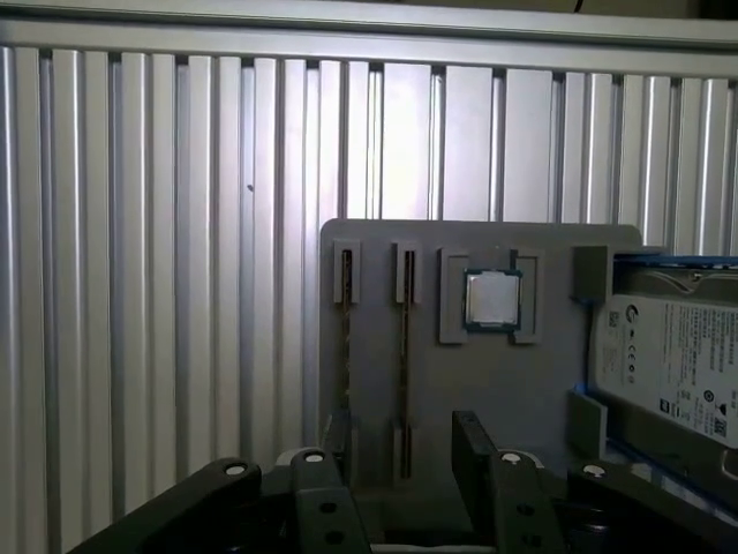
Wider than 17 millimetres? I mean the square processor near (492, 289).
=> Yep.
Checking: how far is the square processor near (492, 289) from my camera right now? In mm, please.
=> 273
